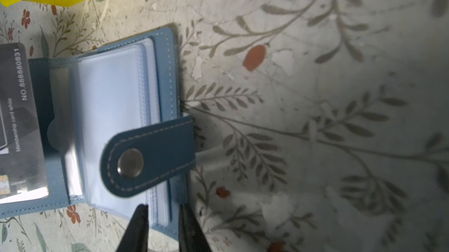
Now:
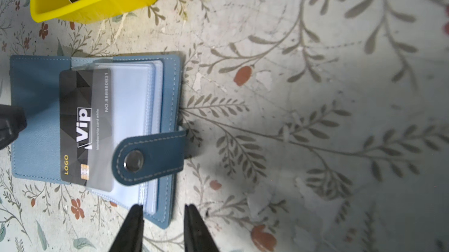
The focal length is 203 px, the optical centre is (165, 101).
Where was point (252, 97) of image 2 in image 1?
[267, 85]
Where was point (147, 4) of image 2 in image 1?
out of view
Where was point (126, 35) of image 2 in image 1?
[112, 16]
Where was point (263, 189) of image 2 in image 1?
[283, 198]
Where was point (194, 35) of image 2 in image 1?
[191, 9]
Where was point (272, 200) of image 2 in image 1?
[295, 212]
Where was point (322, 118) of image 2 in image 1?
[363, 110]
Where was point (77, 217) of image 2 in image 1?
[74, 221]
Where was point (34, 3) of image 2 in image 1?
out of view
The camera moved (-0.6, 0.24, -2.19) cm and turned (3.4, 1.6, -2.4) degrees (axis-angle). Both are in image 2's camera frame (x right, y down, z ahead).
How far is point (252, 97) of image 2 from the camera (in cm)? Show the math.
Match in image 1: (267, 85)
Lens distortion: small
Corrected for the turn = (267, 85) rotated by (-3.4, -1.6, 2.4) degrees = (260, 101)
Shift in x = 260 - 252 = 8 px, too small to triangulate
Depth ≈ 10.9 cm
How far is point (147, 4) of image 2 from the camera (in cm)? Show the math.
Match in image 1: out of view, so can't triangulate
Depth ≈ 14.0 cm
